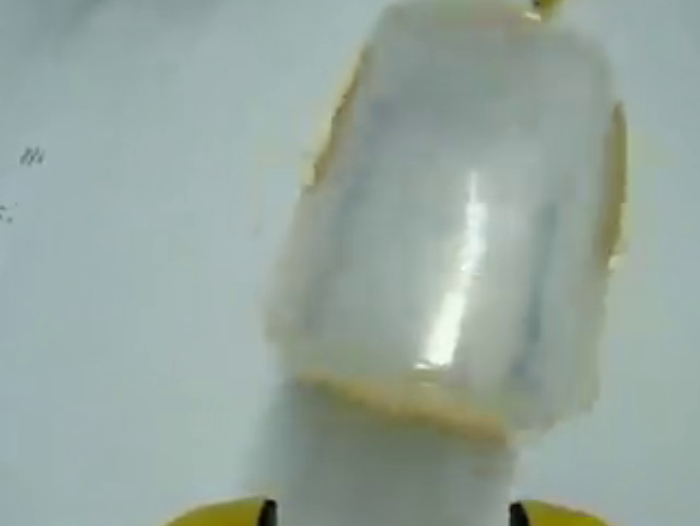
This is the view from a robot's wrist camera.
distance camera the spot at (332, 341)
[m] 0.21 m
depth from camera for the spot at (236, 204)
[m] 0.24 m
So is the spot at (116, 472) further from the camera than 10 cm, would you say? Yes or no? Yes
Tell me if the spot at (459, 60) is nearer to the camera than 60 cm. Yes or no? Yes
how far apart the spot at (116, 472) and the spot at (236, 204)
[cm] 15 cm
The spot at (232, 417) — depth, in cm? 20 cm
